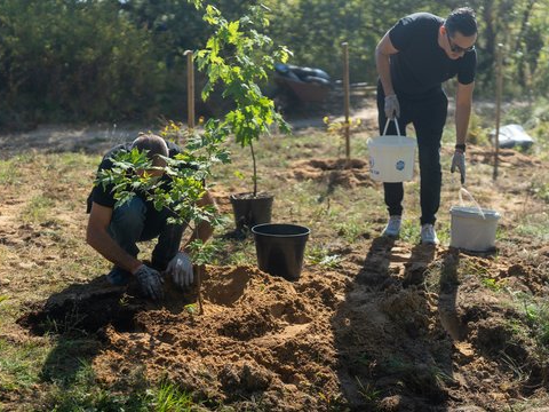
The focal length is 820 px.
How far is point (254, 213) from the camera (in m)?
6.102
